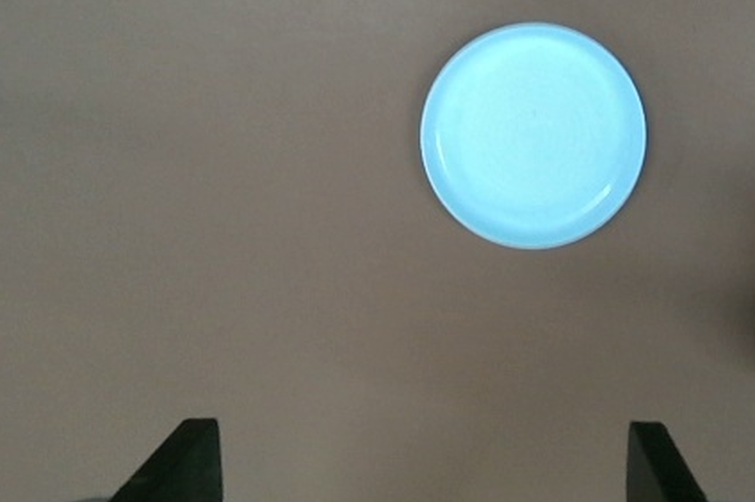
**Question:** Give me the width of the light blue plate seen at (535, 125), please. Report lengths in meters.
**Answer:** 0.186 m.

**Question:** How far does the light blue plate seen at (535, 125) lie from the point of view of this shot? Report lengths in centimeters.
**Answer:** 58.6 cm.

